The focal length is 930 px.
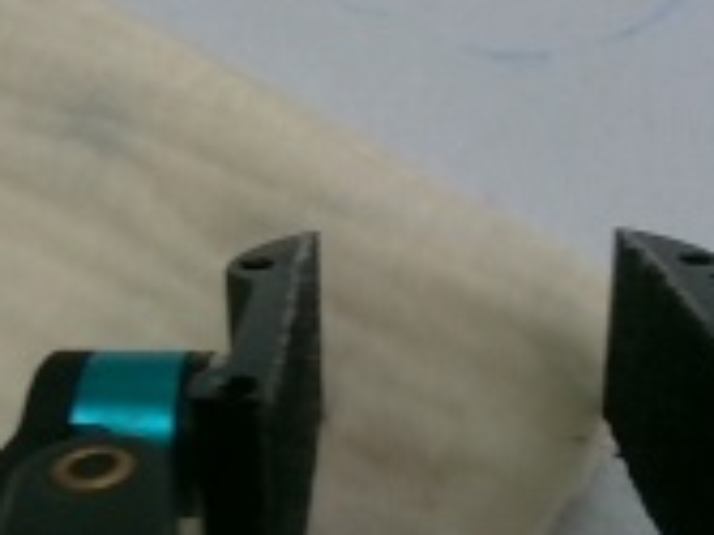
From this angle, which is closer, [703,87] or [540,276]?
[540,276]

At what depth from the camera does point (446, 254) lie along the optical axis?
105mm

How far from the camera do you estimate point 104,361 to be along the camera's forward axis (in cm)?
8.0

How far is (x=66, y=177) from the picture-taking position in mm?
135

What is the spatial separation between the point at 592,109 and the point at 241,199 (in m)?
0.062

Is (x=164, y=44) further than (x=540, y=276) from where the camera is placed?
Yes

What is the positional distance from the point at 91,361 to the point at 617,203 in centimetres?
8.4

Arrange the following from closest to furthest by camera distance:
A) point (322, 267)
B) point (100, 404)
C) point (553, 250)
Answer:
point (100, 404) < point (322, 267) < point (553, 250)

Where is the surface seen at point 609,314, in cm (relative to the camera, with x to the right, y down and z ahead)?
(2.7, 0.5, 9.8)

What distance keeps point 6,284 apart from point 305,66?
2.25 inches

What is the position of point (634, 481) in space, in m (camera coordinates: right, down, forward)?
(0.028, 0.021, 0.093)

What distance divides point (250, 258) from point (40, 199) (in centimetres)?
5.4

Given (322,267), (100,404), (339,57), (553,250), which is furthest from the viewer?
(339,57)

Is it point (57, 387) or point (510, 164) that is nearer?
point (57, 387)

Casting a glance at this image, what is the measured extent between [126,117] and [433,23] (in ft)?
0.175

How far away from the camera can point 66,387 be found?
0.257 ft

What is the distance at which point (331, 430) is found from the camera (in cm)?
9.8

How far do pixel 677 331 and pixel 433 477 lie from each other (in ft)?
0.101

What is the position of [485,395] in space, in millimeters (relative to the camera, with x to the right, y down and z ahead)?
(14, 14, 99)

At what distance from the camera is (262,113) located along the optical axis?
12.6 cm

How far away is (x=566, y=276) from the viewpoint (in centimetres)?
11.2

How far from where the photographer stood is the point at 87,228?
0.423ft

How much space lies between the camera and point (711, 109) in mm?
145
